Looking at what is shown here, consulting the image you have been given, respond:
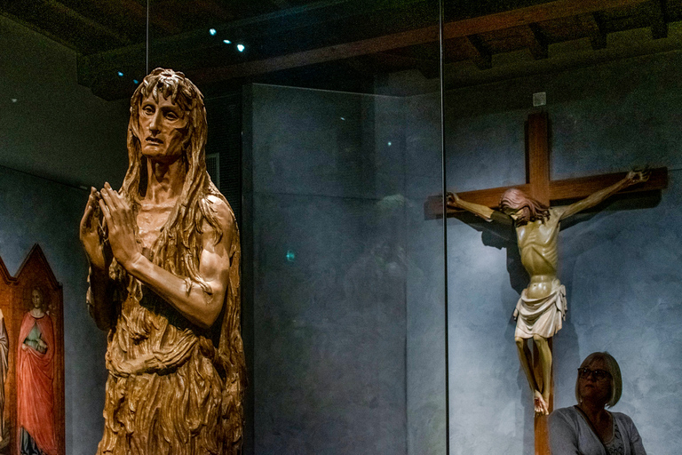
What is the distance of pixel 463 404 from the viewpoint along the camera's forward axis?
10.9ft

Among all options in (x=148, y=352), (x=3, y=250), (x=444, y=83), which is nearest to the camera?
(x=148, y=352)

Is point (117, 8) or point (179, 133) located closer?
point (179, 133)

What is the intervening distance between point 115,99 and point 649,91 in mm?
2267

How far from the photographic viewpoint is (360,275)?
3.01 m

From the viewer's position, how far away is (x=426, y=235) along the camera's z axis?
3.04m

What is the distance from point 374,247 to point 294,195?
0.40m

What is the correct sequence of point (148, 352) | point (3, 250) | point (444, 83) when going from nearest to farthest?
point (148, 352), point (3, 250), point (444, 83)

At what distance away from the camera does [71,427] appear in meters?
2.83

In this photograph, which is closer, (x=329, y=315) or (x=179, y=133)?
(x=179, y=133)

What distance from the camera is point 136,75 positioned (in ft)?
9.98

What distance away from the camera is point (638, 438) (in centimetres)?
279

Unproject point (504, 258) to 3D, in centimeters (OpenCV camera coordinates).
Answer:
(78, 14, 338)

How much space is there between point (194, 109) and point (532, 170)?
171 cm

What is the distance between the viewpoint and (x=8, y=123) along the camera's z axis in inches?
110

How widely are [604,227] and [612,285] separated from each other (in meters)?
0.26

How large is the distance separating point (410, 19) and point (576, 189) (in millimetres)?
1049

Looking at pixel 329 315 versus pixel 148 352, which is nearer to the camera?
pixel 148 352

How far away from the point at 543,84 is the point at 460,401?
59.9 inches

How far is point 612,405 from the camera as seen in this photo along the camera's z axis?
2848 millimetres

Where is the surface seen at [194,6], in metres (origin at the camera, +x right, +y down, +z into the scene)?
(-0.63, -0.95, 3.08)

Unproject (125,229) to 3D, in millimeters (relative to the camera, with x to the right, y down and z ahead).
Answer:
(-604, 6, 2004)

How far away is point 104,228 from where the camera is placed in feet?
6.80
